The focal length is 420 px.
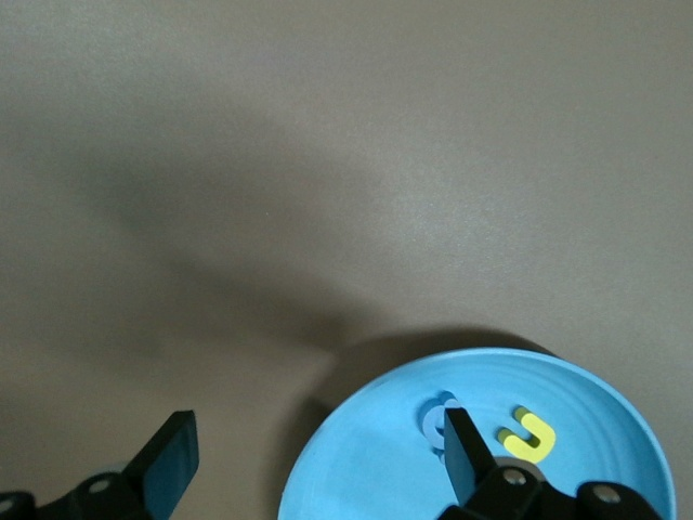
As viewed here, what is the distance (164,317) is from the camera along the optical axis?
207 millimetres

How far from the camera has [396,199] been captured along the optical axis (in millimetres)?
202

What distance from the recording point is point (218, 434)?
8.56 inches

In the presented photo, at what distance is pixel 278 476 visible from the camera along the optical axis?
0.222 meters

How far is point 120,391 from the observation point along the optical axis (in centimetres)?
21.2

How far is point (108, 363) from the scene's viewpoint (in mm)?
210

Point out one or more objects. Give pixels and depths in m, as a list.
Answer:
- blue plate (606, 402): 0.202 m

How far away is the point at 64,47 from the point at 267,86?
0.301 feet

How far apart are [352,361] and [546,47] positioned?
0.581 ft

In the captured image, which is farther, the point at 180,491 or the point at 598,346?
the point at 598,346

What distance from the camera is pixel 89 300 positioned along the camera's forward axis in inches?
8.04

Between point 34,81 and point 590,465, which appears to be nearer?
point 34,81

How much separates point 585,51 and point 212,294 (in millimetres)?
212

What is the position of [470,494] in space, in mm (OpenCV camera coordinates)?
(33, 64, 114)

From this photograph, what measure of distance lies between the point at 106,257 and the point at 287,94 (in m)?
0.116

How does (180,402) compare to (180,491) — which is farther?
(180,402)

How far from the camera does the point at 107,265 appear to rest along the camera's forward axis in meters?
0.202

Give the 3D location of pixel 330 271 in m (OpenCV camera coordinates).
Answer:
(-0.009, 0.005, 0.207)
